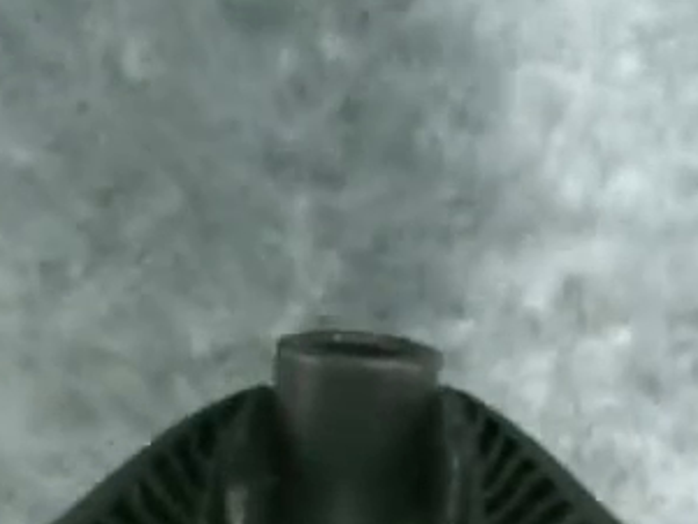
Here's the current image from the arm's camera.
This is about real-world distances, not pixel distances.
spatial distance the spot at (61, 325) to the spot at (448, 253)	5.3 cm
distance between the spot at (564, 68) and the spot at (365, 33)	2.6 cm
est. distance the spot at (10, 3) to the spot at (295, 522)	7.6 cm
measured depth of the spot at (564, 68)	13.1 cm
